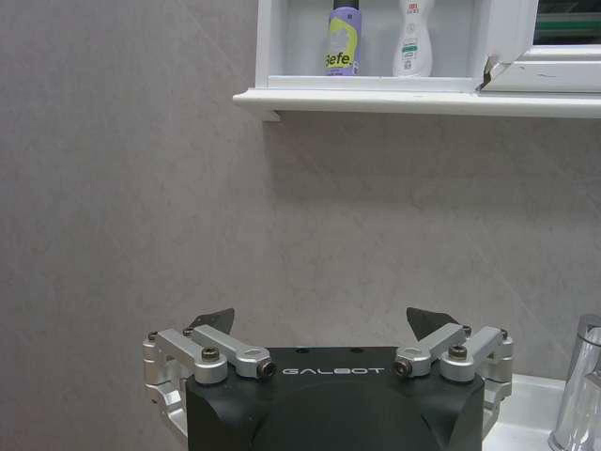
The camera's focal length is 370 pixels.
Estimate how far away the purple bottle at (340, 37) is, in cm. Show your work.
Physical span ≈ 3.7 cm
Edges: (330, 37), (359, 38)
Span in the image = √((359 − 330)² + (38 − 37)²) = 29 px
Depth = focal length × physical span ÷ span in the image = 370 × 3.7 ÷ 29 = 47.2 cm
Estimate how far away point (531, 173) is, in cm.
50.5
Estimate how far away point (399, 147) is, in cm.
53.2
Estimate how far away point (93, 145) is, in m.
0.614
